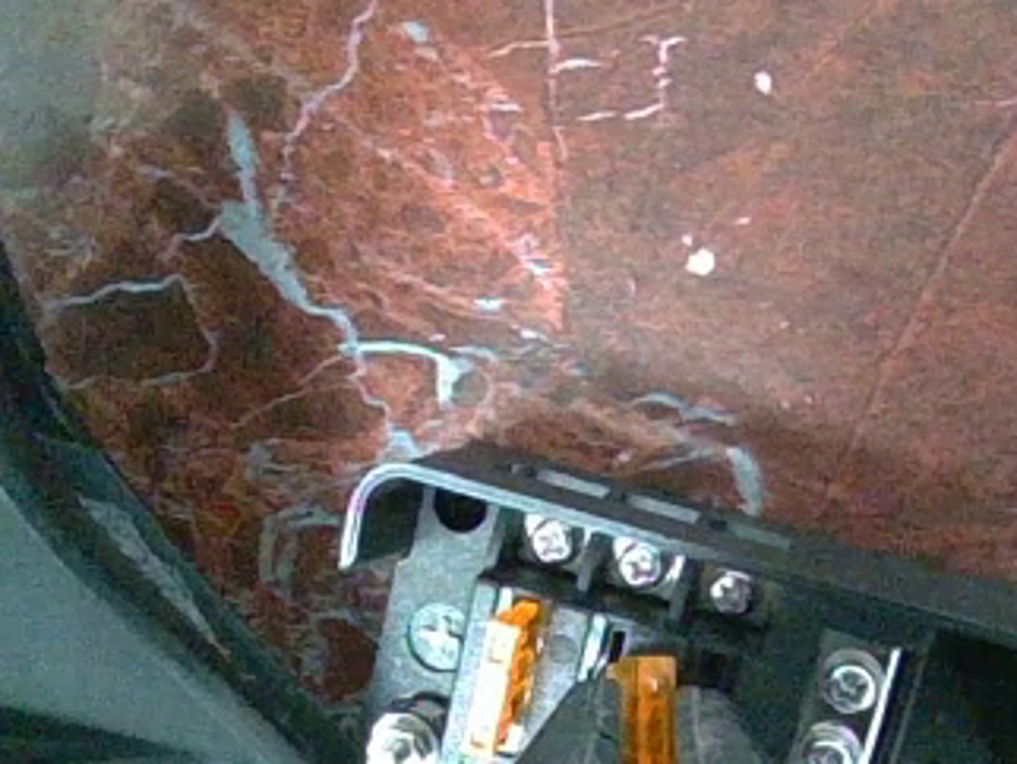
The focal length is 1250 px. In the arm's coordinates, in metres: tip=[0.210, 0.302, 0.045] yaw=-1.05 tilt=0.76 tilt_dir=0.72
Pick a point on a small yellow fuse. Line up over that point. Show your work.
Small yellow fuse: pixel (645, 677)
Where the gripper would land: (664, 651)
Offset right in the picture ≈ 0.004 m
Offset up in the picture ≈ 0.003 m
Picture right, in the arm's axes = (cos(yaw), sin(yaw)) = (cos(-1.05), sin(-1.05)) = (0.498, -0.867)
Picture up, in the arm's axes = (-sin(yaw), cos(yaw)) = (0.867, 0.498)
Move = offset right × picture right + offset up × picture up = 0.004 × (0.498, -0.867) + 0.003 × (0.867, 0.498) = (0.005, -0.002) m
Goal = tip + move = (0.210, 0.302) + (0.005, -0.002) = (0.215, 0.300) m
Distance to move = √(0.005² + (-0.002)²) = 0.005 m
Already lined up (within 0.02 m)? 0.005 < 0.02, so yes
